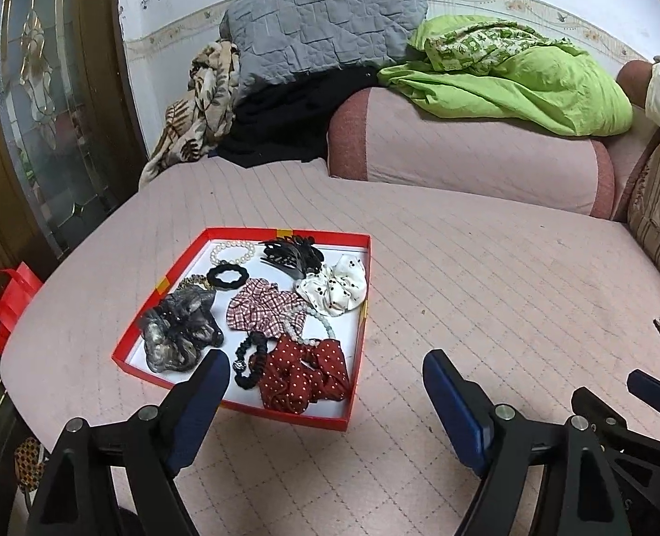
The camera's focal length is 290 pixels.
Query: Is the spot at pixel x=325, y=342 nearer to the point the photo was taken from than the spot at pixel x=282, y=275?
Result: Yes.
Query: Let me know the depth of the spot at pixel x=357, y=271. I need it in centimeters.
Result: 31 cm.
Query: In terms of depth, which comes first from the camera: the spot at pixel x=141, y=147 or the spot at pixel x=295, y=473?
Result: The spot at pixel x=295, y=473.
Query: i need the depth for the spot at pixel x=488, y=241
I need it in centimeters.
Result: 43 cm.
